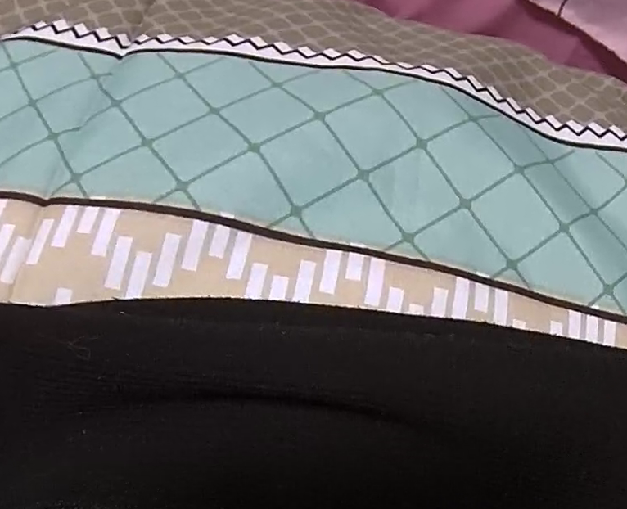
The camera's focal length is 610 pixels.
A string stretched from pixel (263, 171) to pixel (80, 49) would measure 105 mm.
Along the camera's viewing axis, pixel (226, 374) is 146 mm out.
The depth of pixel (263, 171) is 193 mm.
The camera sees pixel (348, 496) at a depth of 135 mm.
